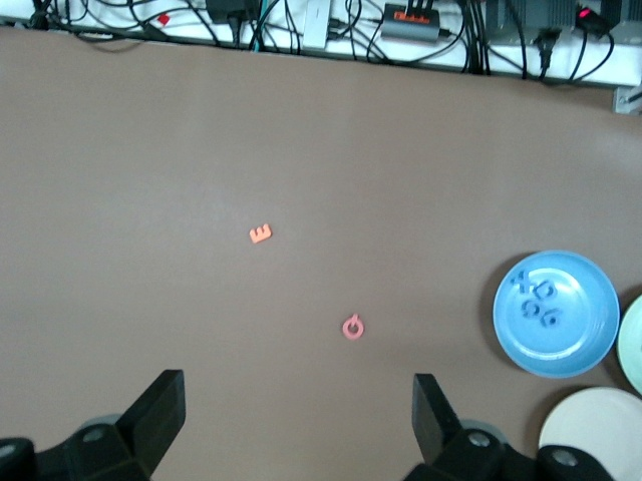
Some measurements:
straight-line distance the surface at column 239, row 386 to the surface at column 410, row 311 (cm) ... 30.6
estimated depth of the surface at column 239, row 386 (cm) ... 63.4
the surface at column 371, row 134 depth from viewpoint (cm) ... 64.6
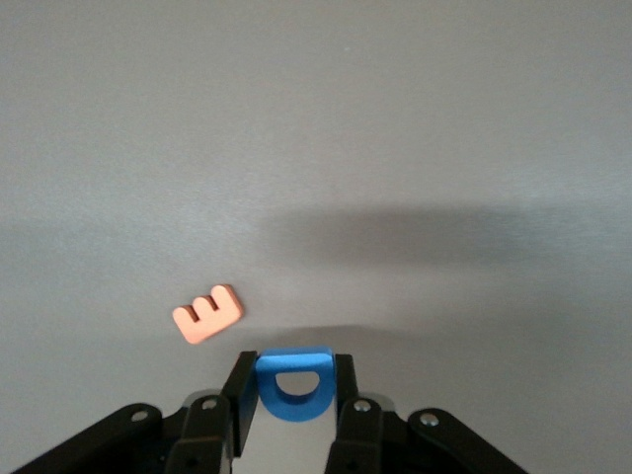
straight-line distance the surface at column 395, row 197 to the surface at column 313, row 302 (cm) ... 6.9
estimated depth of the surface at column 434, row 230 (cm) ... 19.6
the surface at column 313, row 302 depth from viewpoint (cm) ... 20.0
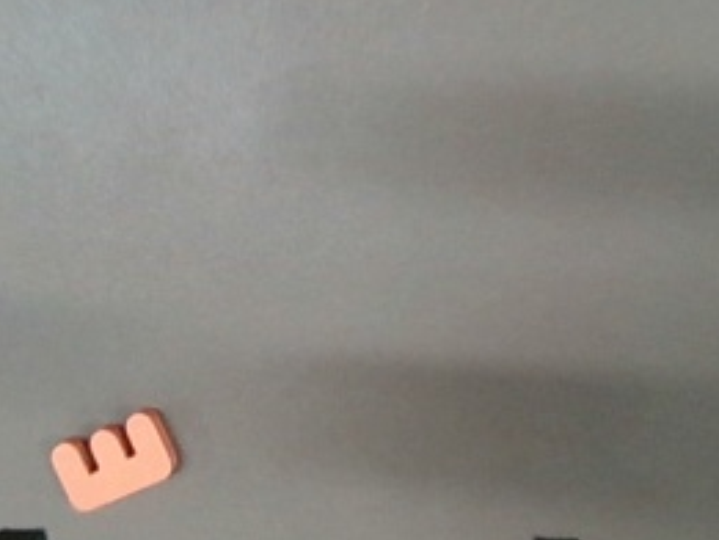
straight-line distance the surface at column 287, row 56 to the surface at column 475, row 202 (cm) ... 6.7
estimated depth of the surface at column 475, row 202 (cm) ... 30.1
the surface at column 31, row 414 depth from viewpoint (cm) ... 31.6
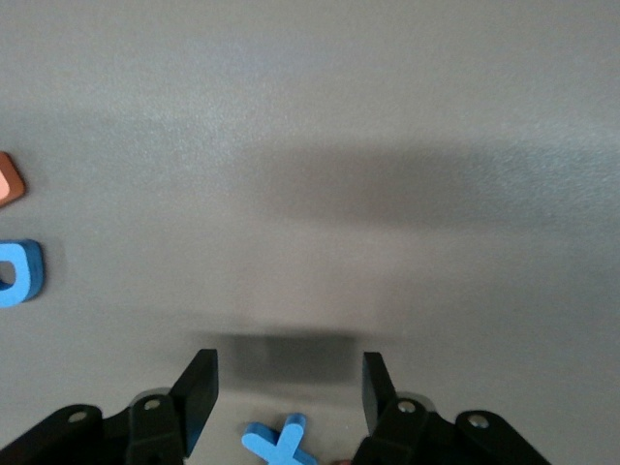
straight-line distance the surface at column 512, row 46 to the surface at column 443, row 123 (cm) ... 3.6
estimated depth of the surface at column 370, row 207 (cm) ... 15.1
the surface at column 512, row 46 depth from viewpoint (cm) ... 13.6
